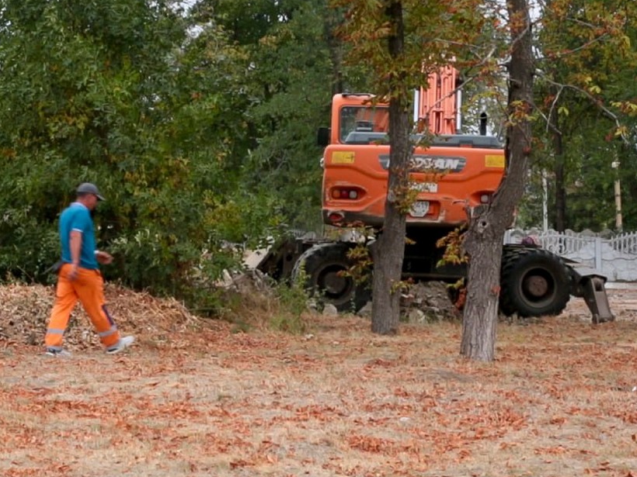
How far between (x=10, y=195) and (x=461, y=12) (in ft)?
22.0

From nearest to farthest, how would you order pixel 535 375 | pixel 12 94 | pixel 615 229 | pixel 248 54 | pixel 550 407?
pixel 550 407 < pixel 535 375 < pixel 12 94 < pixel 248 54 < pixel 615 229

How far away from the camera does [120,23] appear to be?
19.0 m

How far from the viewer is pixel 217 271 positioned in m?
19.0

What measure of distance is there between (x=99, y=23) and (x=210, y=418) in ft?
31.2

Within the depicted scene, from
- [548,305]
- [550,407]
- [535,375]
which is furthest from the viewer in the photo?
[548,305]

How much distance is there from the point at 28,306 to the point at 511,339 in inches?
252

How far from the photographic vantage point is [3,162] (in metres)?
18.8

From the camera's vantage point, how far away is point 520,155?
48.0 feet

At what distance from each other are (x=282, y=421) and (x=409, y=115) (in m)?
9.70

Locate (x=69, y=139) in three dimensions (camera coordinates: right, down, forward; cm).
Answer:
(-314, -125, 1854)

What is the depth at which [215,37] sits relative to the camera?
31962mm

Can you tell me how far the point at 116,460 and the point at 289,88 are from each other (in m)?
33.0

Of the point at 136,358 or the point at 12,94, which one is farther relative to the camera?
the point at 12,94

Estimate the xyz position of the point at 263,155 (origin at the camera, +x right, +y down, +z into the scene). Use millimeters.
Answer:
(-1483, -2251, 39964)

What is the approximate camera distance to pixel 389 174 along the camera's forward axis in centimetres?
1873

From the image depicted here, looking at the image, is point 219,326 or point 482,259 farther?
point 219,326

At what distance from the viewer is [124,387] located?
12374 mm

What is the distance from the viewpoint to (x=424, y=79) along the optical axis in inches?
680

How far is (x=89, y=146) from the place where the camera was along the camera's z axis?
60.7 feet

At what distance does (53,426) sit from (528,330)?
12.0 m

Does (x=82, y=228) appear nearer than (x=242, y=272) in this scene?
Yes

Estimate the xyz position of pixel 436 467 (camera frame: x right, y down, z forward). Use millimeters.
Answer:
(714, 1382, 8935)
